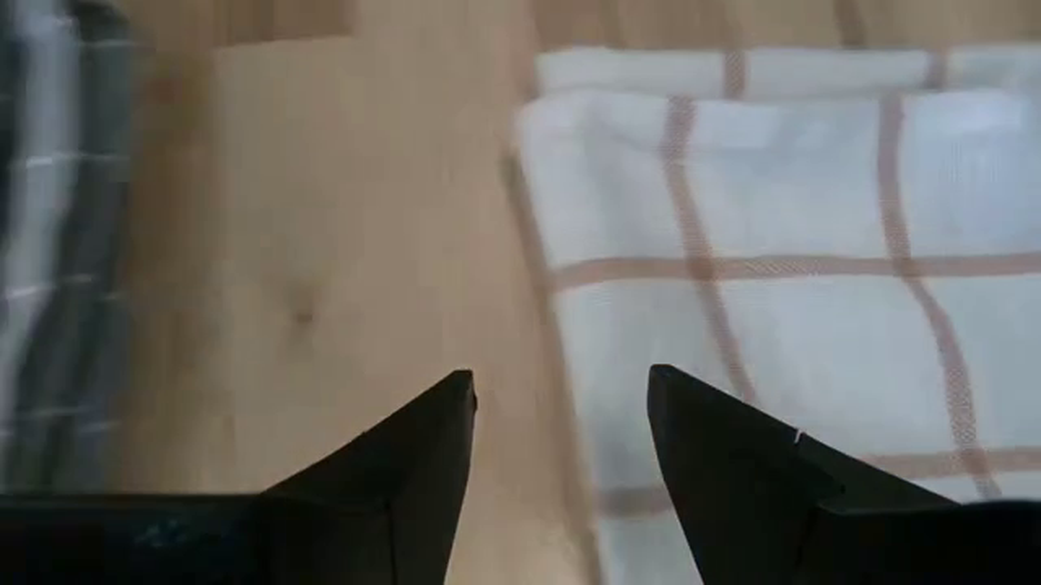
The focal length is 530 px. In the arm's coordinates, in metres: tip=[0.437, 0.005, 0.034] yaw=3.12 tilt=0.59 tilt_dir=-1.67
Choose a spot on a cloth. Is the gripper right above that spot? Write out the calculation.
Cloth: pixel (789, 234)
Where the gripper would land: (554, 399)
Gap right in the image ~ 0.074 m
Gap up in the image ~ 0.050 m
Image right, in the arm's axes = (cos(yaw), sin(yaw)) = (cos(3.12), sin(3.12)) = (-1.000, 0.022)
Image up, in the arm's axes = (-sin(yaw), cos(yaw)) = (-0.022, -1.000)
Move = gap right * image right + gap up * image up = 0.074 * (-1.000, 0.022) + 0.050 * (-0.022, -1.000) = (-0.075, -0.048) m
Target = tip + move = (0.437, 0.005) + (-0.075, -0.048) = (0.362, -0.043) m
Distance to move = sqrt((-0.075)**2 + (-0.048)**2) = 0.089 m
Lined up (within 0.02 m)? 0.089 >= 0.02, so no
